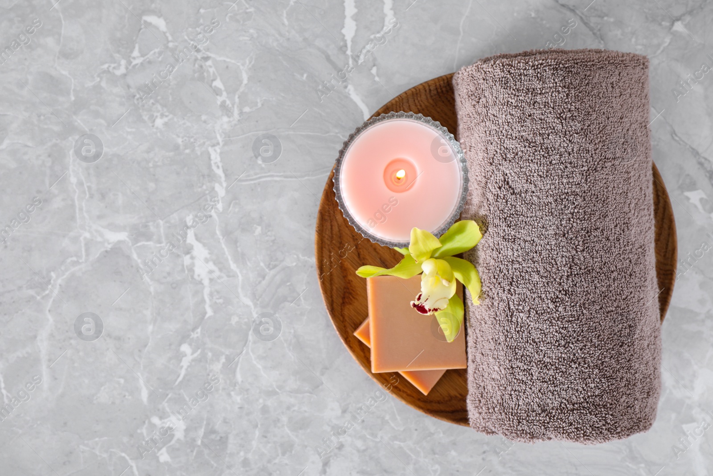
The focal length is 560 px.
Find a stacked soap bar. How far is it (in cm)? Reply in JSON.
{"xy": [407, 334], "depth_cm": 45.1}
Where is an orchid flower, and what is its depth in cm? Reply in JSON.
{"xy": [438, 272], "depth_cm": 39.4}
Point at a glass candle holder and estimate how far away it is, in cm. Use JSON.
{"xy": [401, 178], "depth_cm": 42.9}
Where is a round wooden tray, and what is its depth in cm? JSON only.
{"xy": [360, 250], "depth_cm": 45.7}
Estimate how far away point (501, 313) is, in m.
0.394
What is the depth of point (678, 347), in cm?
53.7
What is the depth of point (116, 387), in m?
0.555
